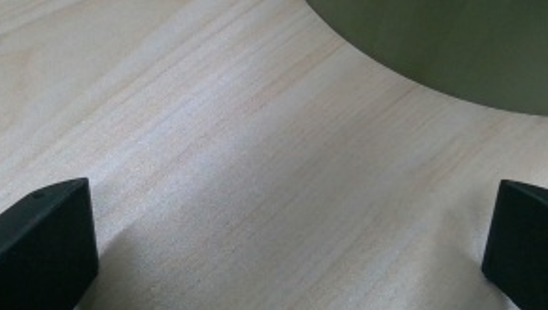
| camera depth of the spot at [286, 48] | 13.1 centimeters |
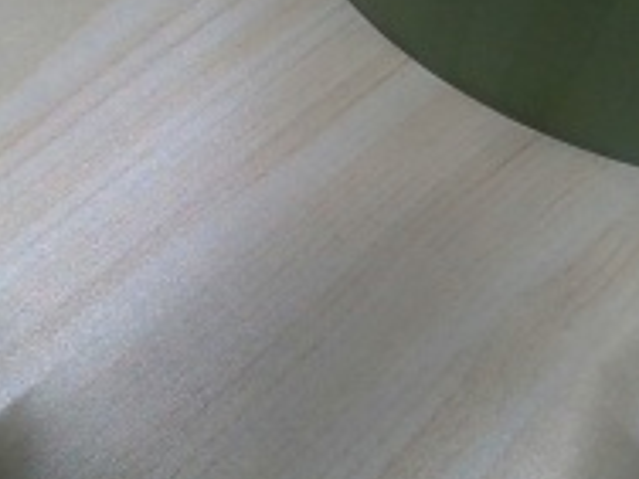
| camera depth of the spot at [134, 239] | 11.1 centimeters |
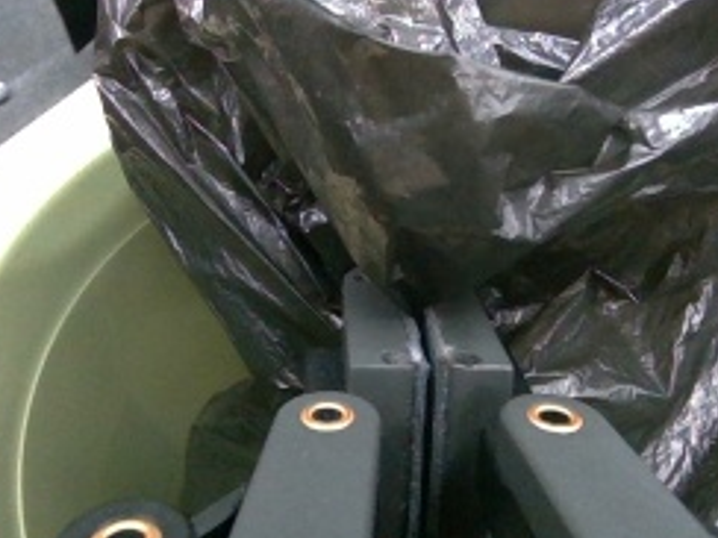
| camera depth of the spot at [169, 283] | 21.2 centimeters |
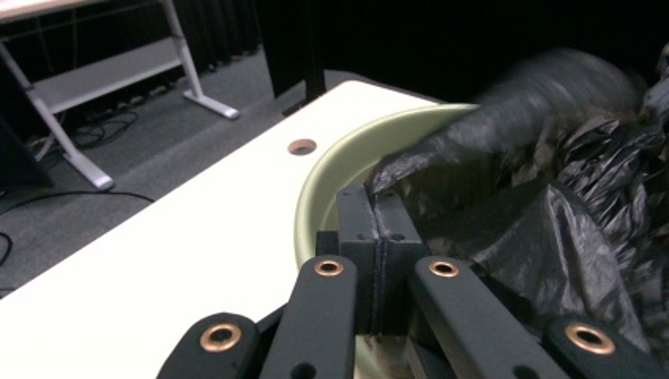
| camera depth of the spot at [381, 33] | 156.2 centimeters |
